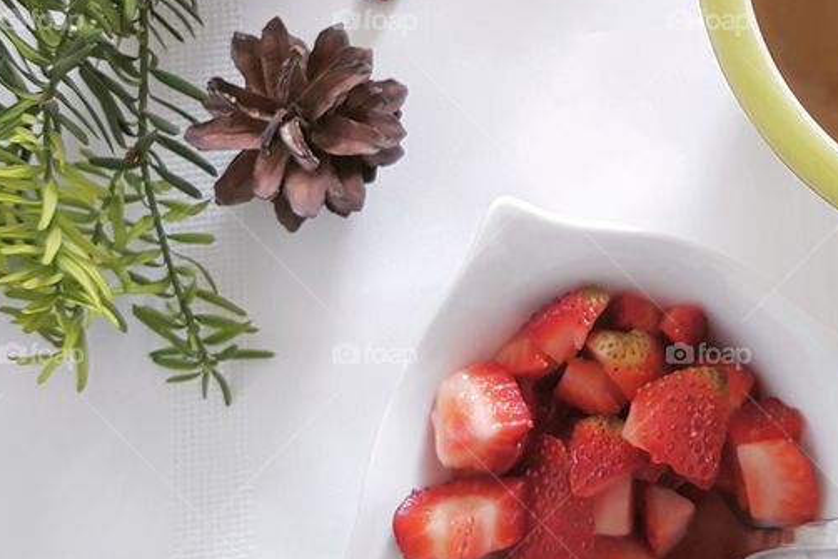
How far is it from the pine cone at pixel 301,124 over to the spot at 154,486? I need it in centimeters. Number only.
7.9
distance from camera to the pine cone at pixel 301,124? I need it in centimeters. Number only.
39.6
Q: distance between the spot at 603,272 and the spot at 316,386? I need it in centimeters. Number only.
6.4
